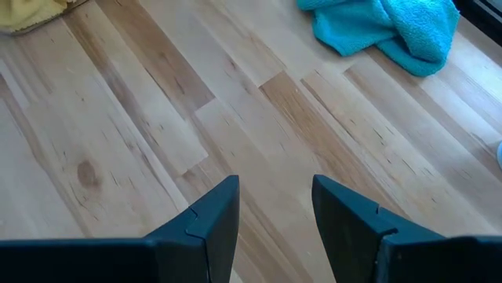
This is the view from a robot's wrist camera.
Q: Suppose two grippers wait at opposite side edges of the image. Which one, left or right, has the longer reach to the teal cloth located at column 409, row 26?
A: left
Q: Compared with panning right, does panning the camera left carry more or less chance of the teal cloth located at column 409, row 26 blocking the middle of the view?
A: less
